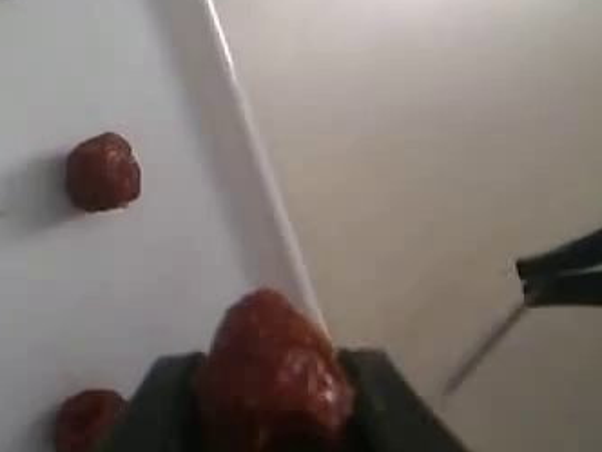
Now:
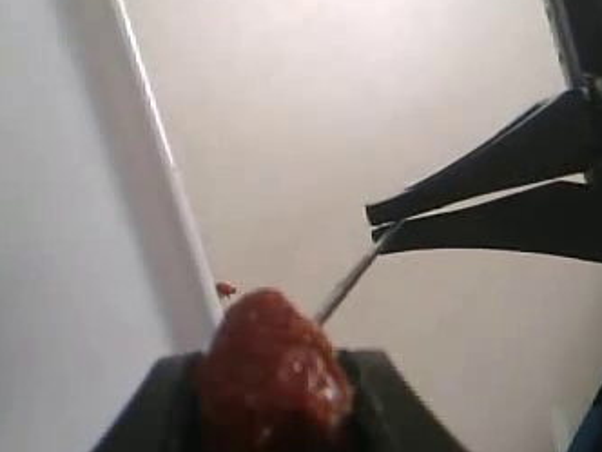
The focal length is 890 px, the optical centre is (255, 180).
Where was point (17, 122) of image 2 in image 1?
[159, 230]
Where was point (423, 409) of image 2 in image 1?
on the gripper
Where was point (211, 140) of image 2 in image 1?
[332, 230]
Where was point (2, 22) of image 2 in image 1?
[146, 144]
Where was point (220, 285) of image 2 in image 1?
hidden
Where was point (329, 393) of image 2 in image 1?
moved
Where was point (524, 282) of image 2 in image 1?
out of view
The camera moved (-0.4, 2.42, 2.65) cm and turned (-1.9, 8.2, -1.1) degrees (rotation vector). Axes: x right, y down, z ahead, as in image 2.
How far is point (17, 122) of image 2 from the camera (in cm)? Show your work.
Match in image 1: (159, 230)
Lens distortion: small
Without the rotation = (159, 230) rotated by (1.9, -8.2, 1.1) degrees = (27, 198)
Shift in y = 198 - 122 = 76 px
Pixels from centre = 198 - 180 = 18 px
Depth = (focal length * move down - pixels from centre * move ahead) / shift = (890 * 2.42 - 18 * 2.65) / 76 = (2153.8 - 47.7) / 76 = 2106.1 / 76 = 27.7 cm
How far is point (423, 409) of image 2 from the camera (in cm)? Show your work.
Match in image 1: it moves with the camera, so can't triangulate
Depth by eye: about 9.7 cm
